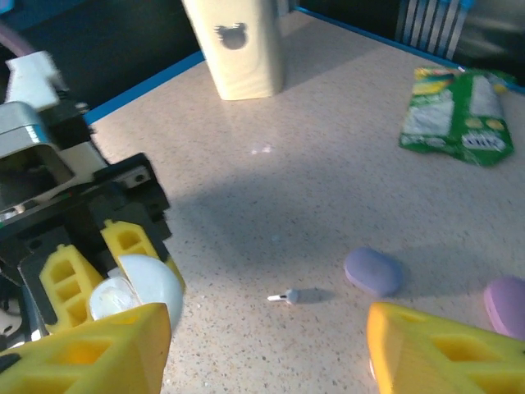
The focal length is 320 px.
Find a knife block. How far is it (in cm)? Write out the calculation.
Location: (238, 45)
Edges: (202, 51), (280, 42)
Apparent span = √((280 − 202)² + (51 − 42)²) = 79 px
Real span ≈ 12.9 cm
Distance = focal length × real span / apparent span = 320 × 12.9 / 79 = 52.3 cm
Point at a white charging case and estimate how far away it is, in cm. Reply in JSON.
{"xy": [131, 294], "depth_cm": 14.8}
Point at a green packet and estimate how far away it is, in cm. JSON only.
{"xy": [459, 103], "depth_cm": 43.1}
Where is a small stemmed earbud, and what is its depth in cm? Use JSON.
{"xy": [287, 297], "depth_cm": 34.2}
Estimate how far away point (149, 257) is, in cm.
14.8
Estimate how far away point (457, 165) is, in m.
0.42
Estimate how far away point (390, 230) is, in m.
0.38
